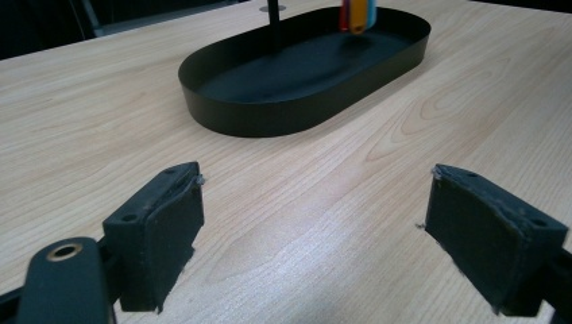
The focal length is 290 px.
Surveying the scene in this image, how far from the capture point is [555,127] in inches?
8.93

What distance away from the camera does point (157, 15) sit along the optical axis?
1.579 m

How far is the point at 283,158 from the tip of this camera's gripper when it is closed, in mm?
100

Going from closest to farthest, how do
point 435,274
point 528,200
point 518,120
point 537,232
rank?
point 537,232, point 435,274, point 528,200, point 518,120

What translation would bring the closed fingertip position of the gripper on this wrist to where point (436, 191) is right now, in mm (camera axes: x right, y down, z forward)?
(36, 1, -25)

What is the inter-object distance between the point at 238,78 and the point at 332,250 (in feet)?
0.724

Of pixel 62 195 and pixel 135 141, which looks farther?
pixel 135 141

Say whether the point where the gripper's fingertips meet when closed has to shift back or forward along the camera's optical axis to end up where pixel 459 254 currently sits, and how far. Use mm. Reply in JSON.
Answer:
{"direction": "back", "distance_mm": 33}

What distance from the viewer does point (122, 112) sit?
0.275 m

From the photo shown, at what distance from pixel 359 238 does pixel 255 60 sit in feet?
0.845

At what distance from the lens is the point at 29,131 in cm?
25.9

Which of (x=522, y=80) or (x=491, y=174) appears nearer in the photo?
(x=491, y=174)

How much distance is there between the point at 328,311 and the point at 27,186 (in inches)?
8.61

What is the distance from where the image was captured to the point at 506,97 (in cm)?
26.2

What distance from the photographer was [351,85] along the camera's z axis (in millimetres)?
247

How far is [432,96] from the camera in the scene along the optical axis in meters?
0.269

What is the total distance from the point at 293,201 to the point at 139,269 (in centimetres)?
12.2

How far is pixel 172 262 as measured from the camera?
75 mm

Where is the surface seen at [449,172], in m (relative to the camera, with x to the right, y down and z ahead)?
(0.047, 0.003, 0.085)

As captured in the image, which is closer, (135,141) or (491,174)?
(491,174)

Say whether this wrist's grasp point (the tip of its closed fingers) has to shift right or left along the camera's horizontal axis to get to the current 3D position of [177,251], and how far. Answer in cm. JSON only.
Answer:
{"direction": "left", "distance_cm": 3.9}

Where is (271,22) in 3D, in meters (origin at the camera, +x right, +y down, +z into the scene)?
(-0.016, -0.160, 0.333)

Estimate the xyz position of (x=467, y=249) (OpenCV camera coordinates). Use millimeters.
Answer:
(48, 23, 78)

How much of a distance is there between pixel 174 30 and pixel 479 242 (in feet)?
1.669

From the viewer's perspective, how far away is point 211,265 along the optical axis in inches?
5.99

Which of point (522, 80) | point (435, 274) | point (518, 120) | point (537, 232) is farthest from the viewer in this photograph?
point (522, 80)

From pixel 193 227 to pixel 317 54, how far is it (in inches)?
12.19
